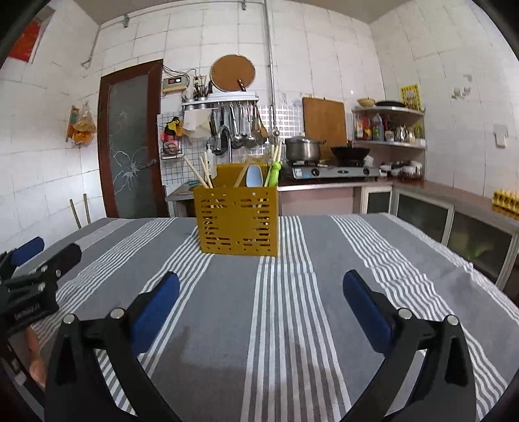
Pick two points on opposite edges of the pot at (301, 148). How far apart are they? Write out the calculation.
Real size ≈ 16.4 cm
Opposite edges: (304, 161), (305, 136)
Size in the image = sqrt((305 - 304)^2 + (161 - 136)^2) = 25 px
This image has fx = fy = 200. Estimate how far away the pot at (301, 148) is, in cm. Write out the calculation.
Depth = focal length * real size / size in the image = 200 * 16.4 / 25 = 131.2 cm
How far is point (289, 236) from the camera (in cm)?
43.5
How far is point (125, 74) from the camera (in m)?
1.14
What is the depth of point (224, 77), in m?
1.33
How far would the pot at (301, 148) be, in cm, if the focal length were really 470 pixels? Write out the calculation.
Depth = focal length * real size / size in the image = 470 * 16.4 / 25 = 308.3 cm
